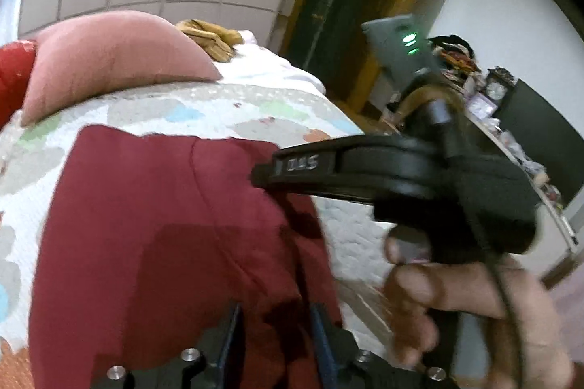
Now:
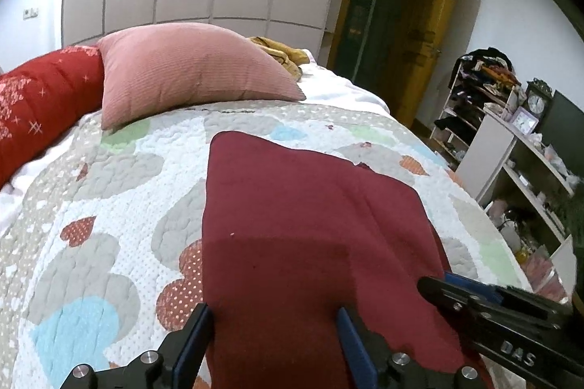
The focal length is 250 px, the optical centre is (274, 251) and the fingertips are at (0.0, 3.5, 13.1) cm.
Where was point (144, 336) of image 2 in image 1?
[21, 313]
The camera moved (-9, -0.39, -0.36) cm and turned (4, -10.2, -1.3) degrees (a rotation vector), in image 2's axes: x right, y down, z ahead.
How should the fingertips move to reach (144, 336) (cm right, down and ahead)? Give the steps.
Match in image 1: (21, 313)
Lens distortion: too large to triangulate
Depth ≈ 14.9 cm
Right of the camera ≈ -9.0 cm
Down from the camera ≈ 5.9 cm
Offset = (right, down, depth) - fingertips = (-9.0, 5.9, 14.9) - (0.0, 3.5, 13.1) = (-9.0, 2.4, 1.8) cm
Between the fingers? no
